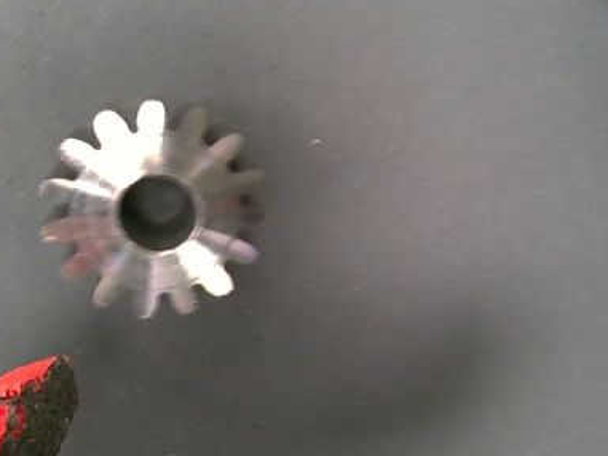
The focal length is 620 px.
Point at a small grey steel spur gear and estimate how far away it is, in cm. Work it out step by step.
Location: (158, 214)
Edge pixels: (143, 316), (156, 101)
Apparent span = √((156 - 143)² + (316 - 101)²) = 215 px
Real span ≈ 4.4 cm
Depth = focal length × real span / apparent span = 620 × 4.4 / 215 = 12.7 cm
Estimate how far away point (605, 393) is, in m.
0.20
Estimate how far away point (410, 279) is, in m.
0.17
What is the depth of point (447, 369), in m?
0.18
